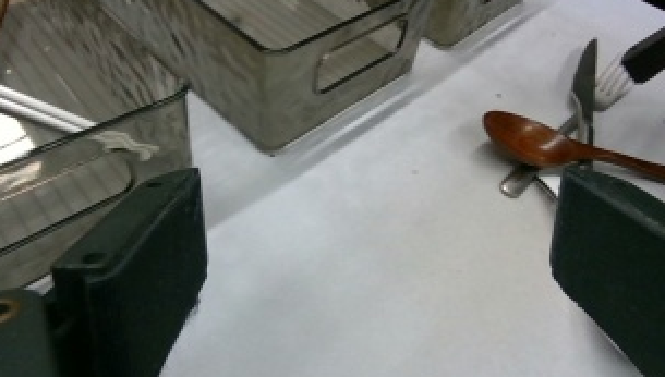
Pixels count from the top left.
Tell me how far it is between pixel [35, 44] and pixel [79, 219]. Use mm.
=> 187 mm
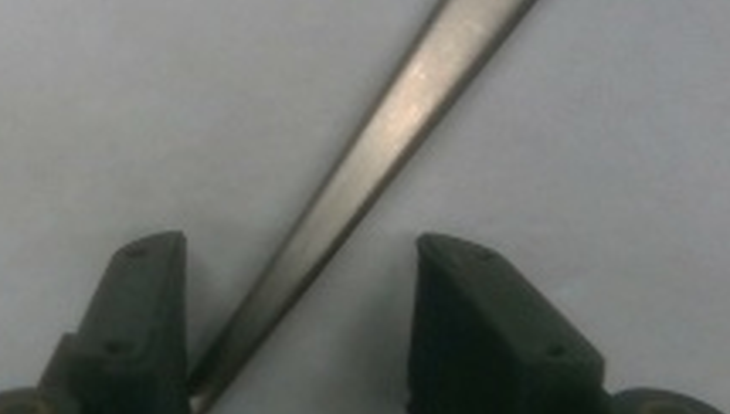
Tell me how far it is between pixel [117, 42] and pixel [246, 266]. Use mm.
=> 38 mm
